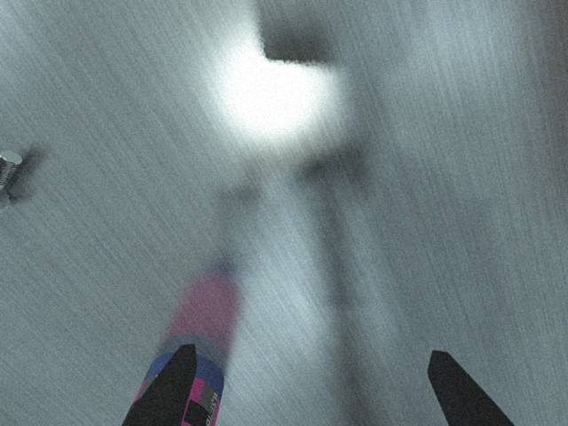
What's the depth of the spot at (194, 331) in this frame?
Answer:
Around 19.9 centimeters.
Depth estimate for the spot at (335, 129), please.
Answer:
The spot at (335, 129) sits about 14.8 centimeters away.
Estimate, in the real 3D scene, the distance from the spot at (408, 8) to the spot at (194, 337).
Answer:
Around 19.7 centimeters, point to point.
